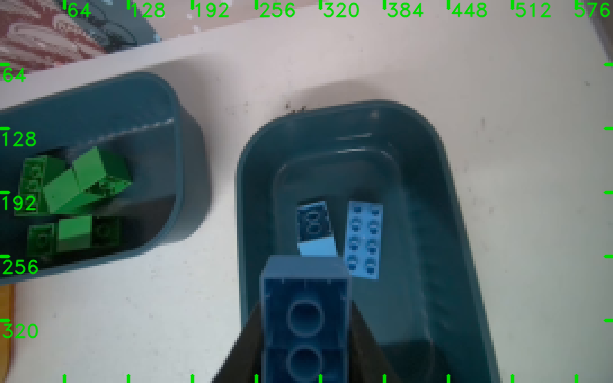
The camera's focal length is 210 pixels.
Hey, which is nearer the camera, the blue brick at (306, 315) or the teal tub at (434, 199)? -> the blue brick
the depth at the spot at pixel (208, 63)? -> 0.280 m
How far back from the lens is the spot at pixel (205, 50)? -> 0.285 m
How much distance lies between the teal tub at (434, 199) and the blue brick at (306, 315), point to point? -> 0.149 m
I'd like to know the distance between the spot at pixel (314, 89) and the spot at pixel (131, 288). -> 0.295 m
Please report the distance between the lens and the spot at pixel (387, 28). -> 0.261 m
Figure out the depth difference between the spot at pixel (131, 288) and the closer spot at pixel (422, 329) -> 0.043 m
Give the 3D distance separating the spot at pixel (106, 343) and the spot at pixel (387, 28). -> 0.461 m
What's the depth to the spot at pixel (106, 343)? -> 0.230 m
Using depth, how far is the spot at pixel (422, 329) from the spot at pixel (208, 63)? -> 0.368 m
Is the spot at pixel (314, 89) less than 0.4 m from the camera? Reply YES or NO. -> YES
